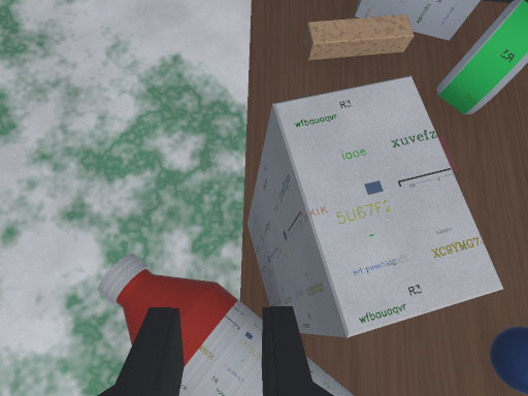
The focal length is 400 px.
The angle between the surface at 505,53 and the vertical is 54°.
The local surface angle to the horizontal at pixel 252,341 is 36°.
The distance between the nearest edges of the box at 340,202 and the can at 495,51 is 132 mm.
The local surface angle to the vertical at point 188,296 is 45°.
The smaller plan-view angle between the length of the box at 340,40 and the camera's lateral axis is 10°.
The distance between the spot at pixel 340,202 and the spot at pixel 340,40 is 247 mm.
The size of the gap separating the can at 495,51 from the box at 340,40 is 43 mm.
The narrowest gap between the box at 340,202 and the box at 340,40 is 133 mm.
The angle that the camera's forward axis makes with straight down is 18°.
